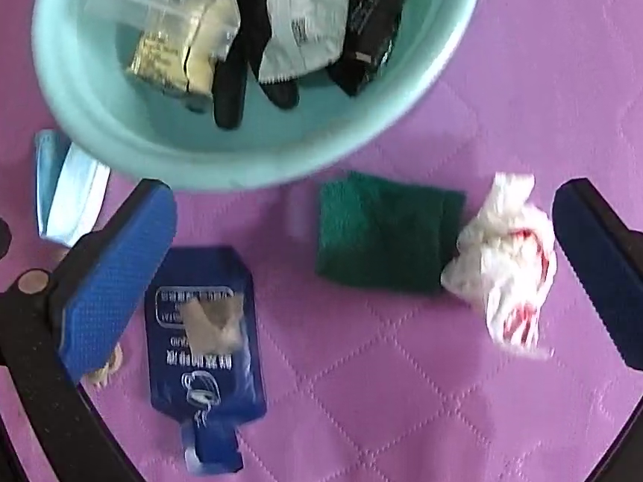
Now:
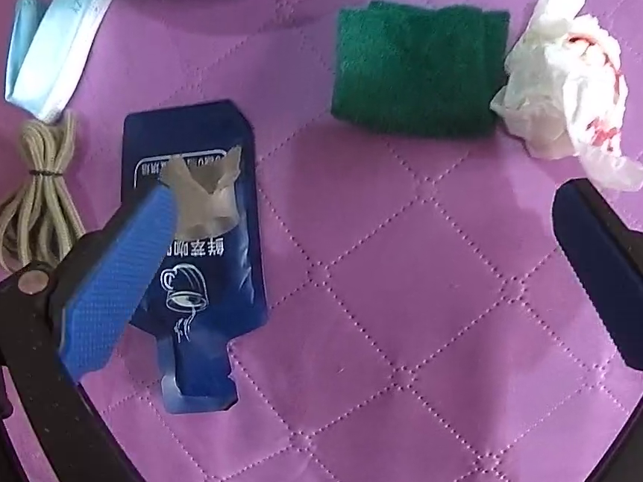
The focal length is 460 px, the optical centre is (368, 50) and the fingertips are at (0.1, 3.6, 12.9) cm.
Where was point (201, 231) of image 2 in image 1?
[213, 352]
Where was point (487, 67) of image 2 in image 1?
[441, 242]
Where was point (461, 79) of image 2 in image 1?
[419, 252]
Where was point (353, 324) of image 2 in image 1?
[331, 421]
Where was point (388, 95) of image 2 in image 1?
[360, 263]
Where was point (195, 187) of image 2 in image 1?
[208, 325]
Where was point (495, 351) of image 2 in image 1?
[437, 446]
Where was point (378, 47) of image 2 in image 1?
[354, 221]
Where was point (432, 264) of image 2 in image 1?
[391, 383]
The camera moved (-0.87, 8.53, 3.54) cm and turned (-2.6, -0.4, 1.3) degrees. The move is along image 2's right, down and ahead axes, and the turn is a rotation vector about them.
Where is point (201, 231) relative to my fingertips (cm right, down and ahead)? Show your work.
Same point in image 1: (213, 352)
Lens distortion: too large to triangulate
Estimated depth ≈ 18.5 cm
Right of the camera ≈ -7.5 cm
Down from the camera ≈ 8.1 cm
From the fingertips = (right, down, depth) - fingertips = (-7.5, 8.1, 18.5) - (0.1, 3.6, 12.9) = (-7.6, 4.5, 5.6) cm
Would closing now pinch that exact spot? no
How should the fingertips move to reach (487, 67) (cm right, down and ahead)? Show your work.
Same point in image 1: (441, 242)
Lens distortion: too large to triangulate
Estimated depth ≈ 19.9 cm
Right of the camera ≈ 5.3 cm
Down from the camera ≈ 0.8 cm
From the fingertips = (right, down, depth) - fingertips = (5.3, 0.8, 19.9) - (0.1, 3.6, 12.9) = (5.2, -2.8, 7.0) cm
Would closing now pinch that exact spot? no
